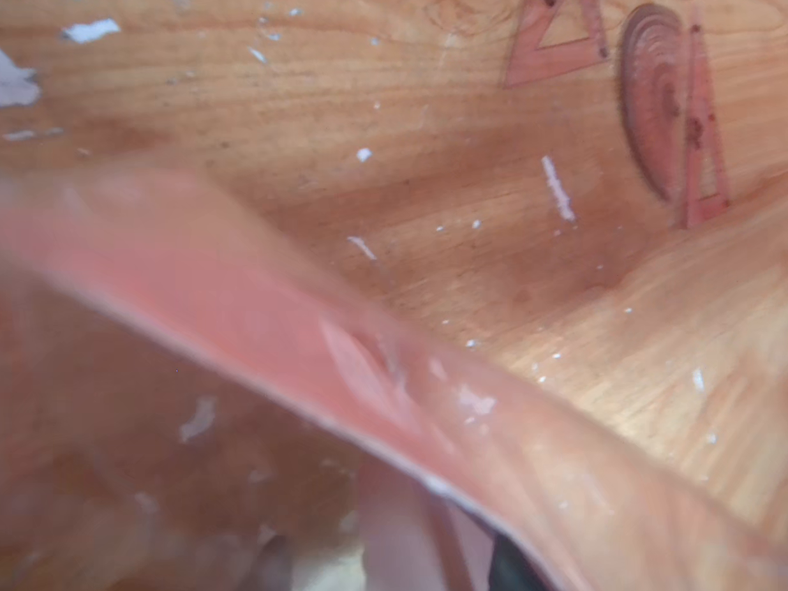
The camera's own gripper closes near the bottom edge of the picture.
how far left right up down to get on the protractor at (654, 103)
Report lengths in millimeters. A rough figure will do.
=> 141 to the right, 79 up
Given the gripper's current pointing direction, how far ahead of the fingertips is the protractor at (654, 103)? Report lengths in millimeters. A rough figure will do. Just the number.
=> 185
